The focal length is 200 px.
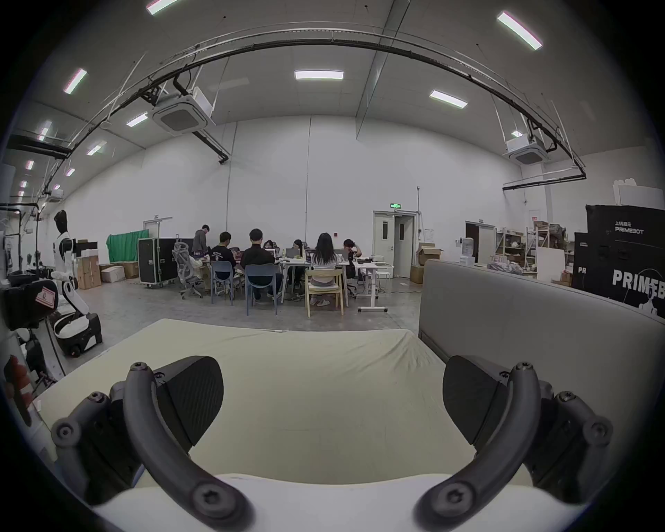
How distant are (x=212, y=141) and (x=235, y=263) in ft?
13.440

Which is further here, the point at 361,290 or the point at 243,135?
the point at 243,135

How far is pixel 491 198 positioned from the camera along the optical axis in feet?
20.024

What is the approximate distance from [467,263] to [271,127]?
22.980ft

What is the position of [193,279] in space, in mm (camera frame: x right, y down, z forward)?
(-2800, 258, 3333)

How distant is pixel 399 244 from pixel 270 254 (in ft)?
16.249

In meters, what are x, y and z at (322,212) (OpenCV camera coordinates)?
(-0.292, -1.624, 5.787)

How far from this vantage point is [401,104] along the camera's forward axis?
4.419m

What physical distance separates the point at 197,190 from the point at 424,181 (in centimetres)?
771.4

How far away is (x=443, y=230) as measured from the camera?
6116 mm

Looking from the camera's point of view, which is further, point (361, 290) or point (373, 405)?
point (361, 290)

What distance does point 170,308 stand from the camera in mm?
2682

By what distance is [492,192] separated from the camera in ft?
19.910

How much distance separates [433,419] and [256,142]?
7282 mm

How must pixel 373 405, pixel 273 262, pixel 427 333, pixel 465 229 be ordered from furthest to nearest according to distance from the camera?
pixel 465 229 > pixel 273 262 > pixel 427 333 > pixel 373 405

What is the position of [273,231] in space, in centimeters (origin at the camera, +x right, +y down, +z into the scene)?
(-177.3, -104.9, 575.5)

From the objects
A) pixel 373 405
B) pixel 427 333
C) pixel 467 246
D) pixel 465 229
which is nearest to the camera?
pixel 373 405

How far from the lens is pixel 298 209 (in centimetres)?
572.5

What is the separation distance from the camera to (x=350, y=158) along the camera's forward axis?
5632 mm

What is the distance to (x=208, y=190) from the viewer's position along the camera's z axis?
5428mm

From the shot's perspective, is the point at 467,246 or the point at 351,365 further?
the point at 467,246

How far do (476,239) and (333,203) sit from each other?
5.820 m

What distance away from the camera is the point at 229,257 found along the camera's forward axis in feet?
10.241
